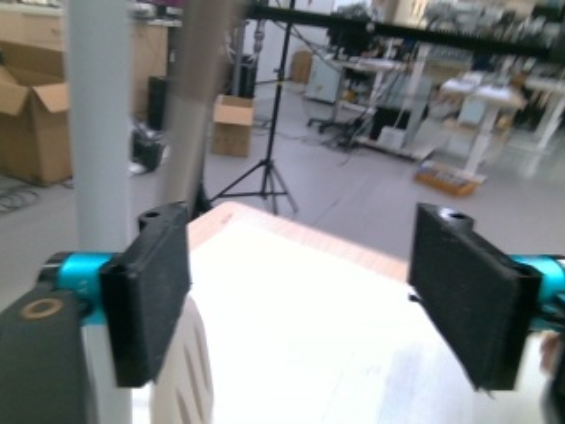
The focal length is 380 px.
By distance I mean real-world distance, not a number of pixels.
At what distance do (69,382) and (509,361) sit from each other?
75 mm

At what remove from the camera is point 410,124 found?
135.22 inches

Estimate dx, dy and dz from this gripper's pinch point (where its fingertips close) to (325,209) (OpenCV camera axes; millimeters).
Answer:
(241, -23, 2111)

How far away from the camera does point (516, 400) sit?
422 mm

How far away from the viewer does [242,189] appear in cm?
210.2

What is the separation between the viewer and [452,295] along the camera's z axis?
0.287 ft

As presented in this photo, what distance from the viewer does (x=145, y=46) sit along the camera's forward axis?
2888mm

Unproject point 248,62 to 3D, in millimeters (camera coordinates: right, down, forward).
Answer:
(-325, -1390, 3551)

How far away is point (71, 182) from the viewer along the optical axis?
200.4 centimetres

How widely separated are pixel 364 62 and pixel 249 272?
12.507 feet

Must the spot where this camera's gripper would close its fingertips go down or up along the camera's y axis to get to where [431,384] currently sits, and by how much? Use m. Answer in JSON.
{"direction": "down", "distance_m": 0.178}

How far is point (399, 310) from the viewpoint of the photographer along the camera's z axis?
0.524 metres

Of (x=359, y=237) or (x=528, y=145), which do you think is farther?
(x=528, y=145)

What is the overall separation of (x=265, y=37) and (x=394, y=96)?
131.1cm

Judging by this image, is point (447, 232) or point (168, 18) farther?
point (168, 18)

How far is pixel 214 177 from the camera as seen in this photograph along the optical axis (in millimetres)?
2354

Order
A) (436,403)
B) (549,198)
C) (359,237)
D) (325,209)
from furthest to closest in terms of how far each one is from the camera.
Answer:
1. (549,198)
2. (325,209)
3. (359,237)
4. (436,403)

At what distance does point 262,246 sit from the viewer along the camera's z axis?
0.609 meters

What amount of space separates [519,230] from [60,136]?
8.890ft

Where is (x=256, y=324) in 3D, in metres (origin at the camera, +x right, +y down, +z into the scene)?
(-0.031, 0.133, 0.454)

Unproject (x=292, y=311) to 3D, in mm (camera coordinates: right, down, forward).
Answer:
(11, 125, 484)

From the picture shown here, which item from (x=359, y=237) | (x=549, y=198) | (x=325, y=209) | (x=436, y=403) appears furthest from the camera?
(x=549, y=198)

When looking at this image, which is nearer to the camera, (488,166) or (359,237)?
(359,237)

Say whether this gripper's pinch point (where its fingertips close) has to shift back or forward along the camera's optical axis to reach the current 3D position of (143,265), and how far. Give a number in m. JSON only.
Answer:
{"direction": "back", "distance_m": 0.043}

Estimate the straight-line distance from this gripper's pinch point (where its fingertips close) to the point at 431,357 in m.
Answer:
0.414

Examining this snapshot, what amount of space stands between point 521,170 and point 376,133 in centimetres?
143.4

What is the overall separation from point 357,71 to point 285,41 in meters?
2.900
